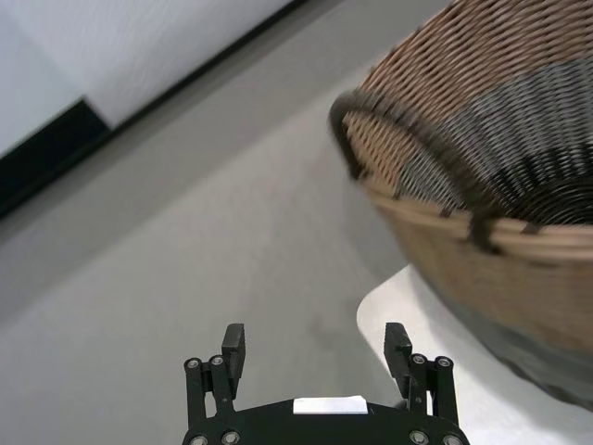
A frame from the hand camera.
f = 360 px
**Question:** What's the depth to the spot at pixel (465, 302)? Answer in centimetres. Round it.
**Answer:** approximately 29 centimetres

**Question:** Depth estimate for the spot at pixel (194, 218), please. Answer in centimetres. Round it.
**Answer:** approximately 56 centimetres

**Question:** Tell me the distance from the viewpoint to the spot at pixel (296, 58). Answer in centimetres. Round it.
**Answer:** approximately 50 centimetres

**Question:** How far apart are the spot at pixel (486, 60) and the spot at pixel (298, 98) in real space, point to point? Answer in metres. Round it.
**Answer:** approximately 0.25 metres

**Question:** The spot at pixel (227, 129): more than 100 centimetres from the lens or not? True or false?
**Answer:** false

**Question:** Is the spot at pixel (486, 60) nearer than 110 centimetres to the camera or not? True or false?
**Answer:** true

